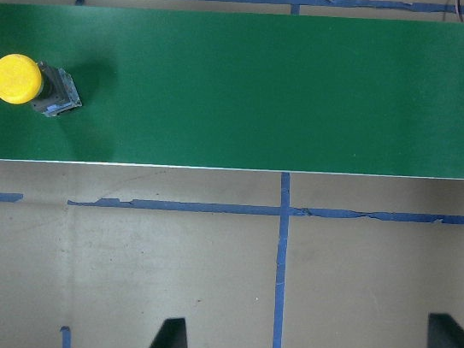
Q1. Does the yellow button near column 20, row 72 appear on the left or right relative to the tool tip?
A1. For the yellow button near column 20, row 72, it's left.

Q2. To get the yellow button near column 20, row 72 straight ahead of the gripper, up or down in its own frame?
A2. Move up.

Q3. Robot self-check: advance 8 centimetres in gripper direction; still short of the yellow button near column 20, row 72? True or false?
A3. true

